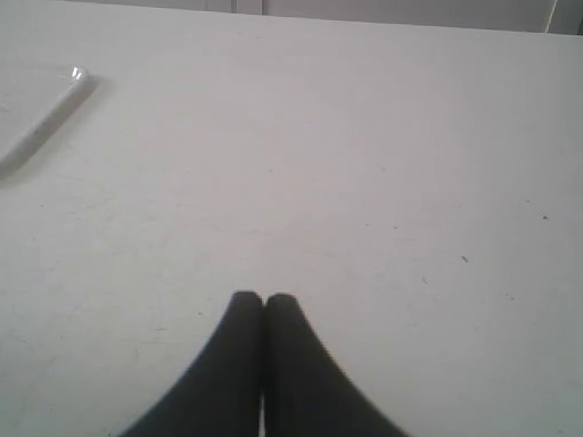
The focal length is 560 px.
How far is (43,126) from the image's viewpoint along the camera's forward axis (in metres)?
0.466

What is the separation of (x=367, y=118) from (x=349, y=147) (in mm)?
51

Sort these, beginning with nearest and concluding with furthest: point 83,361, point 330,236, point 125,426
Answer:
point 125,426 → point 83,361 → point 330,236

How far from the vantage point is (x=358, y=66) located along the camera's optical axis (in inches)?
22.81

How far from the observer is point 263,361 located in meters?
0.095

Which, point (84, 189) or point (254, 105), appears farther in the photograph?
point (254, 105)

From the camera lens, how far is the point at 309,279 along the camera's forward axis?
13.60 inches

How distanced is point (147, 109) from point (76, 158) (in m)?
0.090

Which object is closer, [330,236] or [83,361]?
[83,361]

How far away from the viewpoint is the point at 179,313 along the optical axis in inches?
12.68

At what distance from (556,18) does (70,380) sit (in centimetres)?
105.0

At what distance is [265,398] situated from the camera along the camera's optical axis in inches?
3.96

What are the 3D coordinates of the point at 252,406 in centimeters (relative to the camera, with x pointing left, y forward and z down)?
(0.6, 8.1, 2.7)

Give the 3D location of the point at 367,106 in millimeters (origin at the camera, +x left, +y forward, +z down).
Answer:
(-69, 513, -103)

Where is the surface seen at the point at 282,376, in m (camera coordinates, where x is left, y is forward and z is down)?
(0.001, 0.087, 0.024)

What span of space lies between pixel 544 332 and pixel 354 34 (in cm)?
43.3

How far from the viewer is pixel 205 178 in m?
0.423

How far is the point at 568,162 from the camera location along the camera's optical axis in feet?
1.477

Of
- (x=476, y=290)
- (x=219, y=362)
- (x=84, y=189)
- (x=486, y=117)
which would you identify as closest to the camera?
(x=219, y=362)

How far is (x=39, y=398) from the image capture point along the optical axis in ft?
0.913

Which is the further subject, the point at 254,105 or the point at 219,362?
the point at 254,105

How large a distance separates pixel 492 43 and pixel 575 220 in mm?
306

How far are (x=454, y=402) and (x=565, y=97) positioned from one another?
0.364 m
